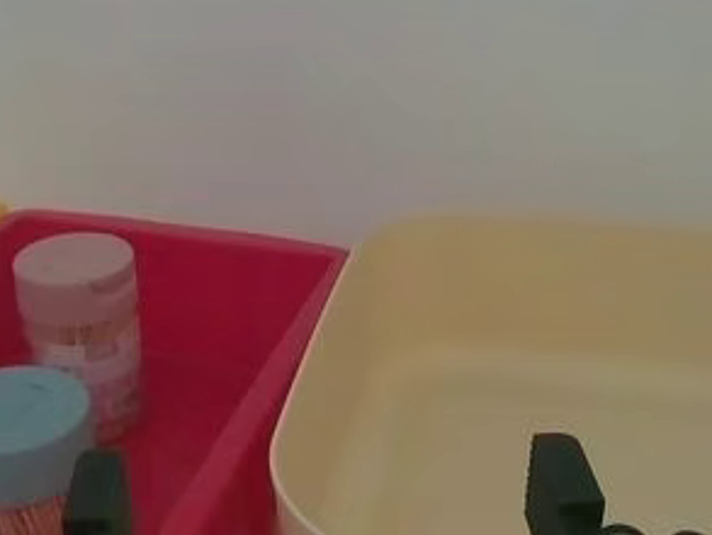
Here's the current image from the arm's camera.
<question>what is distance of pixel (441, 402) to the camera
Measure in centimetres. Leave out the unit.</question>
<answer>45.7</answer>
<question>Tell me how far into the scene pixel (317, 62) sits, measured from the camera. Measure in centimetres. Leave out the unit.</question>
<answer>48.3</answer>
<question>Pixel (394, 278) is how far from the camera, in centimetres? Leave out the unit.</question>
<answer>46.2</answer>
<question>Compute the depth of pixel (487, 361) in camera coordinates. Measure in centimetres. Leave out the unit.</question>
<answer>48.2</answer>
<question>Let me know the depth of pixel (188, 15). Measure in centimetres. Leave out the unit.</question>
<answer>49.2</answer>
<question>Say the depth of pixel (356, 261). Measure in centimetres. Leave out the unit.</question>
<answer>41.9</answer>
<question>In the actual world, pixel (394, 278) is how far from pixel (356, 261), in centimetres? Leave out the unit.</question>
<answer>4.8</answer>
<question>For this image, determine the depth of pixel (13, 339). Measure in centimetres. Leave out the unit.</question>
<answer>46.1</answer>
